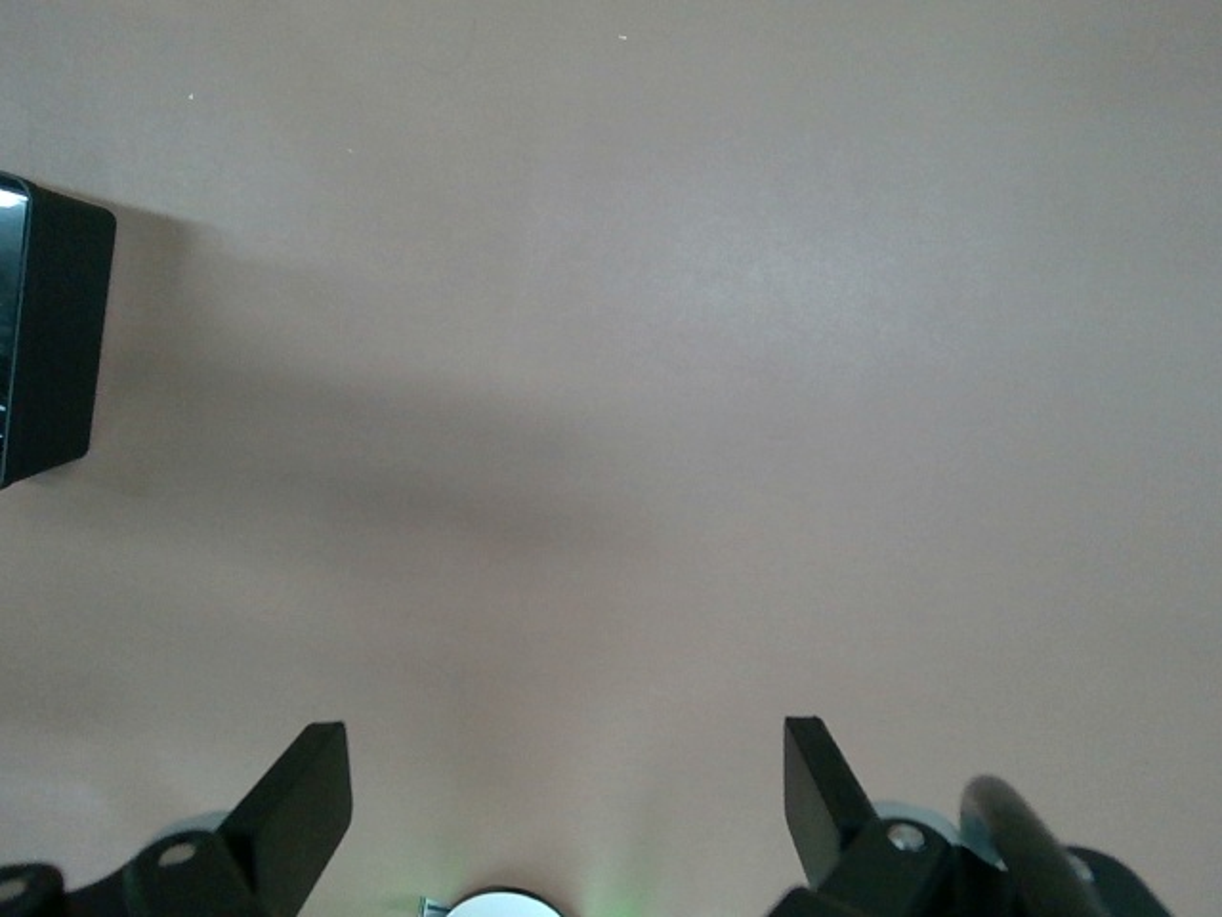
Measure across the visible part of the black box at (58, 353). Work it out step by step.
Real span ≈ 22.5 cm
Edges: (58, 193), (58, 465)
Span in the image = 465 - 193 = 272 px
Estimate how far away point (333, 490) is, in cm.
66.7
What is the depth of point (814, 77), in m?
0.583
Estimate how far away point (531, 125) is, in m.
0.601
